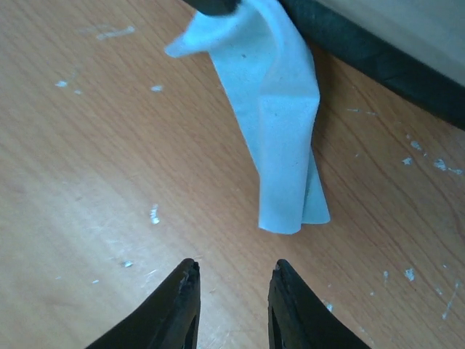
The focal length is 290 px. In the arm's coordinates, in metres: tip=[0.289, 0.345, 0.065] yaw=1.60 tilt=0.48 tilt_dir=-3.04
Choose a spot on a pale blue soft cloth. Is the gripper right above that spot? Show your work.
Pale blue soft cloth: at (262, 58)
Going straight down, the gripper lands at: (241, 233)
Error right in the picture ≈ 0.013 m
Error up in the picture ≈ 0.090 m
Picture right, in the arm's axes = (cos(yaw), sin(yaw)) = (cos(1.60), sin(1.60)) = (-0.029, 1.000)
Picture up, in the arm's axes = (-sin(yaw), cos(yaw)) = (-1.000, -0.029)
Move = error right × picture right + error up × picture up = 0.013 × (-0.029, 1.000) + 0.090 × (-1.000, -0.029) = (-0.090, 0.010) m
Target = tip + move = (0.289, 0.345) + (-0.090, 0.010) = (0.199, 0.355) m
Distance to move = √((-0.090)² + 0.010²) = 0.091 m
Lined up (within 0.02 m)? 0.091 ≥ 0.02, so no
